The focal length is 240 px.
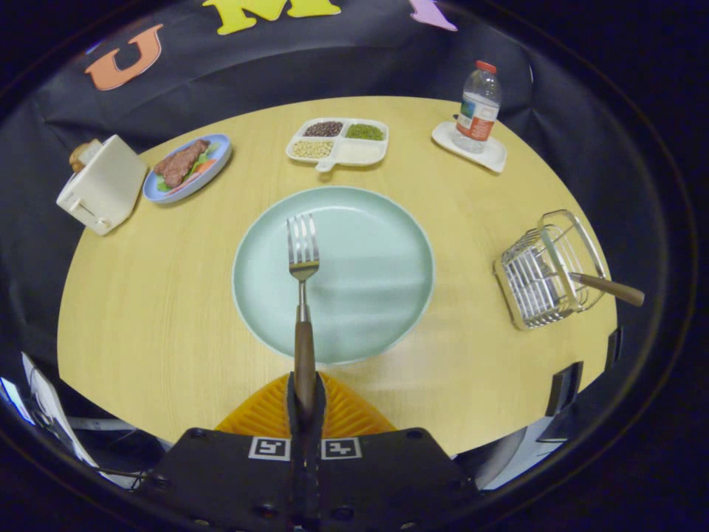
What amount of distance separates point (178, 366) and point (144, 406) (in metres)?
0.110

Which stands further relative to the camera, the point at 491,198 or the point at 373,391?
the point at 491,198

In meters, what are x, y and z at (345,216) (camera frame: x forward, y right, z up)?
(0.273, -0.010, 0.066)

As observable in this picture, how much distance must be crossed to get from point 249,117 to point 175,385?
674mm

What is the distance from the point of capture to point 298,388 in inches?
4.44

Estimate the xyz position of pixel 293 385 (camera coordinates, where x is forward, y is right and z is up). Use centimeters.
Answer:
(11.6, -3.2, -7.8)

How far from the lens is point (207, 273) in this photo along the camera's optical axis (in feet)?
0.826

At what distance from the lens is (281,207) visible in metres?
0.260

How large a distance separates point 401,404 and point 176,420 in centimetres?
26.1

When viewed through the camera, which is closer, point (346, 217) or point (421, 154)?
point (346, 217)

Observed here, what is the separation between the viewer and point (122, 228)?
0.294 m

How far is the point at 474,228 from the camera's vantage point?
27.5cm

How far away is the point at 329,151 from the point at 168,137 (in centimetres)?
65.8

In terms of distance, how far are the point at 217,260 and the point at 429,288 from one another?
0.245 metres

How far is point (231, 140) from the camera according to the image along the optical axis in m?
0.398

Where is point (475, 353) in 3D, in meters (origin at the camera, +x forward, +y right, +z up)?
(0.206, 0.130, -0.100)

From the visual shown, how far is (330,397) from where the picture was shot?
108mm

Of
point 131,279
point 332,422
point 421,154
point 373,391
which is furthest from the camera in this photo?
point 421,154

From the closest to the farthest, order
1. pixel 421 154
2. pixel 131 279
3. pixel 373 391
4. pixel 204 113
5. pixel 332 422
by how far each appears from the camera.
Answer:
1. pixel 332 422
2. pixel 373 391
3. pixel 131 279
4. pixel 421 154
5. pixel 204 113

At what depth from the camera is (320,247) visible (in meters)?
0.258

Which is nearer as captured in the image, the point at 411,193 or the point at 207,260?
the point at 207,260

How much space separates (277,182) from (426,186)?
215 millimetres

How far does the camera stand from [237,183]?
323 mm
